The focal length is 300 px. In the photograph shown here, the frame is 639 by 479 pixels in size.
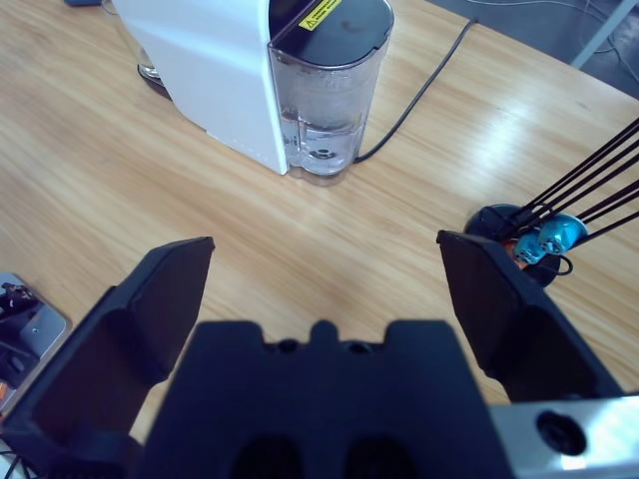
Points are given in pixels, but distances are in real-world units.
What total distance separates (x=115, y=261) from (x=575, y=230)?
1.497ft

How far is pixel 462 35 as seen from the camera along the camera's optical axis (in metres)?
0.463

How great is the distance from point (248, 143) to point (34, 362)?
12.47 inches

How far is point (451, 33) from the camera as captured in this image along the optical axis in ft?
1.548

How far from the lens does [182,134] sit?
394 millimetres

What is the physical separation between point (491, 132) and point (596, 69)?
1812 millimetres

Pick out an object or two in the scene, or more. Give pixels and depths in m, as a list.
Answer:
- black capsule stand [491,222]: 0.348 m
- white coffee machine [199,61]: 0.272 m

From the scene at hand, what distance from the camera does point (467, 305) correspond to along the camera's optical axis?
0.099 metres

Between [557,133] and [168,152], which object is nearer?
[168,152]

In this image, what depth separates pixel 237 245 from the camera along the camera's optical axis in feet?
1.130

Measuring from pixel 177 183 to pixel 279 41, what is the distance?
0.223m

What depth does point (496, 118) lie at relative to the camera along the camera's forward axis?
1.372ft

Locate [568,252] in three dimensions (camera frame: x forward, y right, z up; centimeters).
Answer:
(35.4, 29.1, 0.0)

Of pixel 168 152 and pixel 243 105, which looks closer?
pixel 243 105

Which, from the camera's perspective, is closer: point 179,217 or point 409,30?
point 179,217

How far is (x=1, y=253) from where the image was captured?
33.2cm

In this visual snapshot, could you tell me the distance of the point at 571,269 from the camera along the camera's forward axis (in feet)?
1.047

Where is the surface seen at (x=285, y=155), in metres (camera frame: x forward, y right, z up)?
(0.344, -0.049, 0.114)
